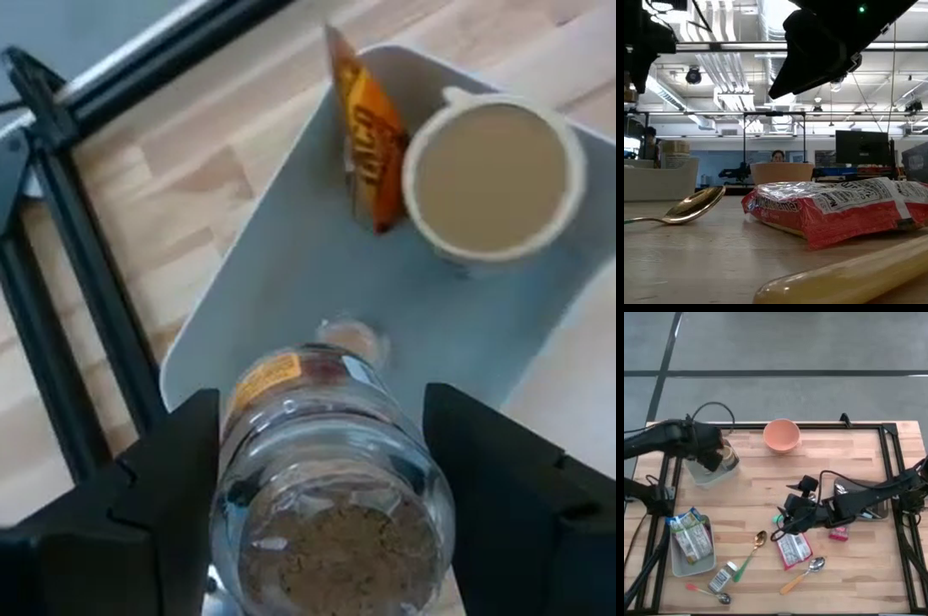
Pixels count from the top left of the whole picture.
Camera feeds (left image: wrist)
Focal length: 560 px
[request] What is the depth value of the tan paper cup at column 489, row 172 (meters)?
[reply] About 0.190 m from the camera.
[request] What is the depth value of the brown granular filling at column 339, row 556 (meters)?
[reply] About 0.079 m from the camera.
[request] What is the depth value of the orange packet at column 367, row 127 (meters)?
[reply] About 0.216 m from the camera.
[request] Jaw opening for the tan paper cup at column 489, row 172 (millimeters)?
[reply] Best guess: 60 mm.
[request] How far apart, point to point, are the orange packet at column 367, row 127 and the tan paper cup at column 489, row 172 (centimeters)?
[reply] It's about 5.2 cm.
